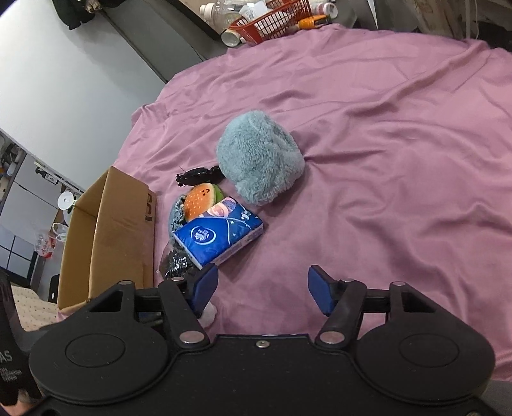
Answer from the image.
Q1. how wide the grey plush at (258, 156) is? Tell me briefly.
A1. The grey plush at (258, 156) measures 6.8 centimeters across.

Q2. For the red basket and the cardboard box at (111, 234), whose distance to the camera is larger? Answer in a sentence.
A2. Out of the red basket and the cardboard box at (111, 234), the one further from the camera is the red basket.

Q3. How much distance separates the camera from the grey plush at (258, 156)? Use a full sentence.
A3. The distance between the camera and the grey plush at (258, 156) comes out to 19.3 centimeters.

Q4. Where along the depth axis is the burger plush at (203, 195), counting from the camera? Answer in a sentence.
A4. The burger plush at (203, 195) appears at a camera distance of 25.8 centimeters.

